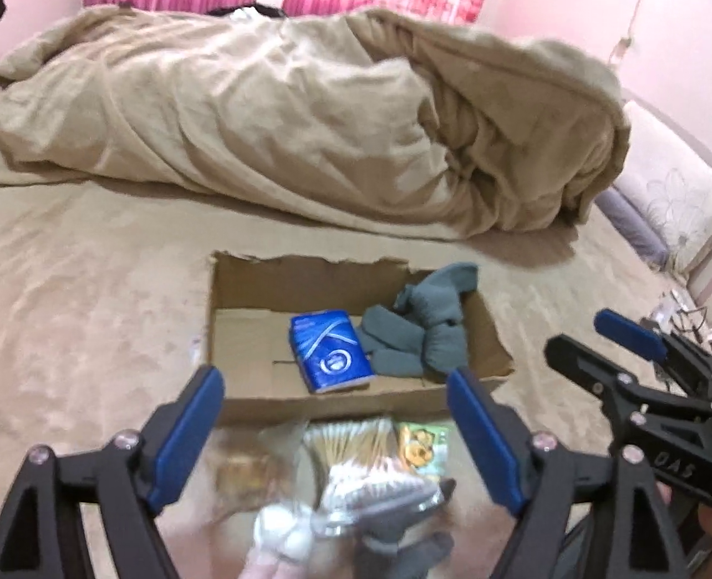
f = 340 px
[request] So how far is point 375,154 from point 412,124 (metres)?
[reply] around 0.070 metres
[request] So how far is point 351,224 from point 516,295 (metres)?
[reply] around 0.268 metres
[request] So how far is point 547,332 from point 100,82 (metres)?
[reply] around 0.723 metres
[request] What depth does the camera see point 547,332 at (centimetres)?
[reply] around 44.0 centimetres
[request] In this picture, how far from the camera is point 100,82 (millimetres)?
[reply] around 296 millimetres
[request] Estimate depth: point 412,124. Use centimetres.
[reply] around 40.0 centimetres
